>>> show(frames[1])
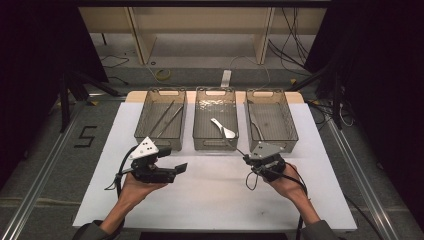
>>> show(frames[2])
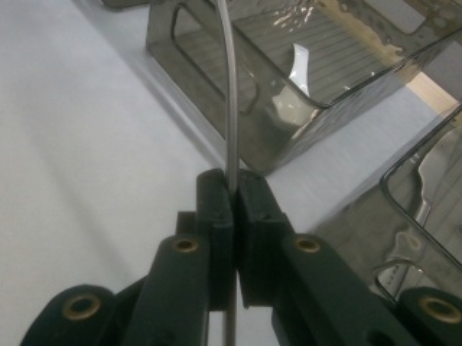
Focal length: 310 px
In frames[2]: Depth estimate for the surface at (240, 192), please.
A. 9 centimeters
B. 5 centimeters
A.
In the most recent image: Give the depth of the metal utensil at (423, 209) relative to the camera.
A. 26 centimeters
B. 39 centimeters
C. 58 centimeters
A.
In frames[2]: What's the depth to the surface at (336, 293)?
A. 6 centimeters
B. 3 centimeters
A.
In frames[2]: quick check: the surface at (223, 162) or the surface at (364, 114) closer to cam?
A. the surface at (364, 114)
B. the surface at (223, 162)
B.
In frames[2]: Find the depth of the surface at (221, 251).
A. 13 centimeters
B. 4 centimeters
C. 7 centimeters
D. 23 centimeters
C.
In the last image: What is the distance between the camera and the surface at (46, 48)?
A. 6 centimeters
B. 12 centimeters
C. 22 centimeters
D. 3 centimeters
C.
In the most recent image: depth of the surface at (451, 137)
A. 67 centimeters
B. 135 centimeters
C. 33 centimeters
C.
